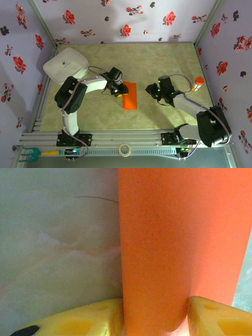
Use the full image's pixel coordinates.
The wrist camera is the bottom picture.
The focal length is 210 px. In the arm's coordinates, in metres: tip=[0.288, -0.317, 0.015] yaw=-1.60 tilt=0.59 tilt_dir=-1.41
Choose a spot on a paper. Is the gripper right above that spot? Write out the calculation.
Paper: at (194, 207)
Where the gripper would land: (154, 293)
Offset right in the picture ≈ 0.016 m
Offset up in the picture ≈ 0.039 m
Picture right, in the arm's axes = (cos(yaw), sin(yaw)) = (cos(-1.60), sin(-1.60)) = (-0.029, -1.000)
Picture up, in the arm's axes = (-sin(yaw), cos(yaw)) = (1.000, -0.029)
Move = offset right × picture right + offset up × picture up = 0.016 × (-0.029, -1.000) + 0.039 × (1.000, -0.029) = (0.039, -0.017) m
New position = tip + move = (0.288, -0.317) + (0.039, -0.017) = (0.327, -0.334) m
Length of the move = √(0.039² + (-0.017)²) = 0.043 m
Lined up (within 0.02 m)? 0.043 ≥ 0.02, so no
